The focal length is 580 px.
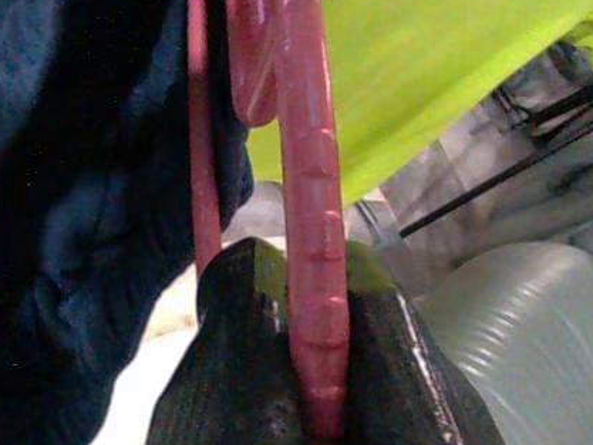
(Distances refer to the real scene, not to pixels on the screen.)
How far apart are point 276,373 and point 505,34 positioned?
1.972 ft

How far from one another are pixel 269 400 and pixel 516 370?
1.984 feet

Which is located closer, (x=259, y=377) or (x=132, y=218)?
(x=259, y=377)

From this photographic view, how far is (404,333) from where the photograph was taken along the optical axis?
0.065 meters

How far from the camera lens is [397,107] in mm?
692

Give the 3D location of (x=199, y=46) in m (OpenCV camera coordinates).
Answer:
(-0.022, -0.040, 0.131)

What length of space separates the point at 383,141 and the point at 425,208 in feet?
1.824

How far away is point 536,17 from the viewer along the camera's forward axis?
568mm

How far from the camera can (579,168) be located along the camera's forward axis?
3.652ft

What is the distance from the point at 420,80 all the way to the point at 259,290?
61.6 centimetres

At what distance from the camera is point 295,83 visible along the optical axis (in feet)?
0.211

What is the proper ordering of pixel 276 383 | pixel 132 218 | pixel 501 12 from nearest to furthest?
pixel 276 383 < pixel 132 218 < pixel 501 12

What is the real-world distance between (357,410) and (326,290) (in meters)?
0.013

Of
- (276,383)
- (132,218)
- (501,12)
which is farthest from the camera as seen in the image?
(501,12)

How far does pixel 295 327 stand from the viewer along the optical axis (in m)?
0.064

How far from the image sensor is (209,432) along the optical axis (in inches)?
2.19

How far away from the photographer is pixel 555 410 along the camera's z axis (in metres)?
0.604

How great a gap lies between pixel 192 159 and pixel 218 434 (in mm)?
81

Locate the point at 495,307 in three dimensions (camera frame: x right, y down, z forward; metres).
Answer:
(0.226, 0.098, 0.672)

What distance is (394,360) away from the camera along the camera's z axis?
62 millimetres

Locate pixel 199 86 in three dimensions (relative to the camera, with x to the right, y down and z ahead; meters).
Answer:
(-0.022, -0.031, 0.132)

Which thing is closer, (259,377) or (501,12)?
(259,377)

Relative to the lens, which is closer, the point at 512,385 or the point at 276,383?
the point at 276,383
